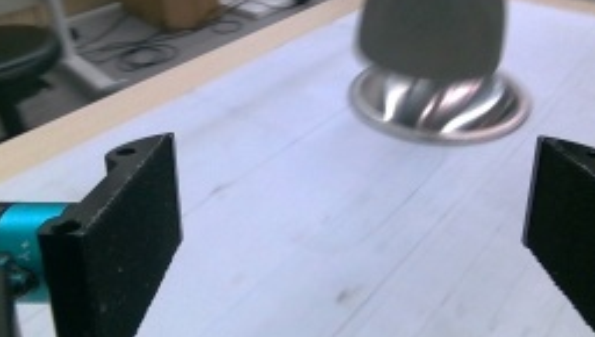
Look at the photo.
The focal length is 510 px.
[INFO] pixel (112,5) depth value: 99.1 in.
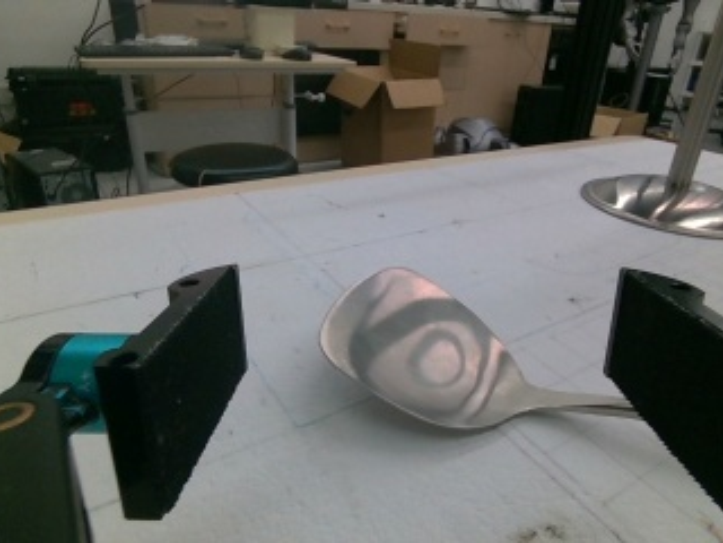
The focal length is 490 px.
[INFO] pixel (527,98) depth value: 118.3 in.
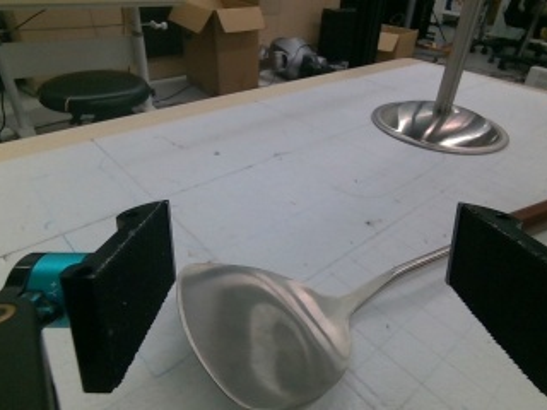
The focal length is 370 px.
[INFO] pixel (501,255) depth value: 3.2 in.
